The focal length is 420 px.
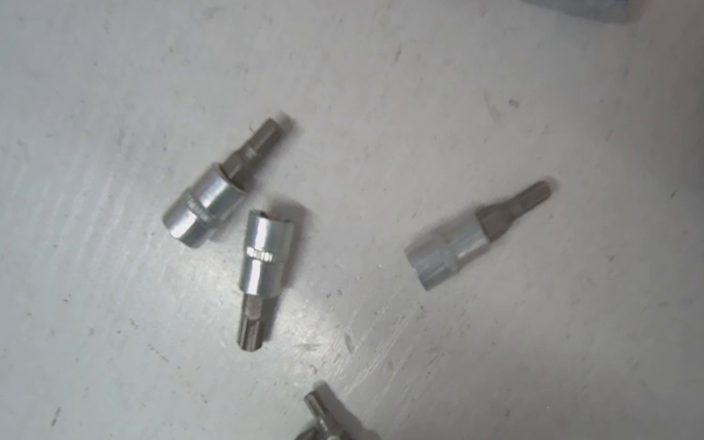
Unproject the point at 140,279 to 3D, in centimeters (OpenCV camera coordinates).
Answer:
(-5.5, 1.5, 10.6)

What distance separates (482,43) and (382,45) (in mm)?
21

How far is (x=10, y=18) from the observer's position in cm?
10.7

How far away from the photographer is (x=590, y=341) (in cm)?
9.6

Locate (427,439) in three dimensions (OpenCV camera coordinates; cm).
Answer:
(1.9, 5.2, 9.9)

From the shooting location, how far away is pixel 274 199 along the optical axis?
0.101 m

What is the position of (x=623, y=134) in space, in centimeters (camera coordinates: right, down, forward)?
(5.8, -1.6, 9.4)

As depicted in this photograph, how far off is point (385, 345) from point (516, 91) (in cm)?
6.1

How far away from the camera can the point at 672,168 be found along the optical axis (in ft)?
0.306

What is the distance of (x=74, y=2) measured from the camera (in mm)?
105

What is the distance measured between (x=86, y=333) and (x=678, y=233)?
0.485 ft

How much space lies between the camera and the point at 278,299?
4.01 inches

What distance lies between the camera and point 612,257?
9.5 cm

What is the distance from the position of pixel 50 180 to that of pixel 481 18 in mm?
109

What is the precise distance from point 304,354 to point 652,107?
9.3 centimetres

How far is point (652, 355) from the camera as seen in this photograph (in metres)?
0.095

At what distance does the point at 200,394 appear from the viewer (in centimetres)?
10.6

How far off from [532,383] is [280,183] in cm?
7.6
